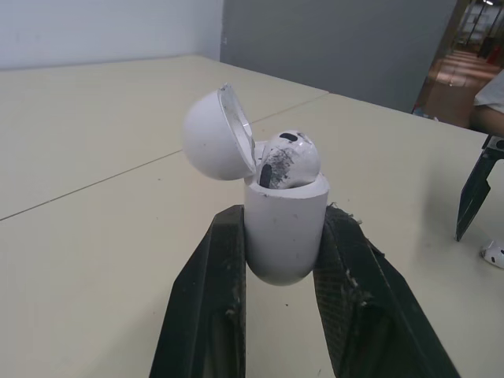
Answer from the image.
Q: What would you say the width of the earbud near [291, 159] is? Measure in millimeters.
A: Approximately 14 mm.
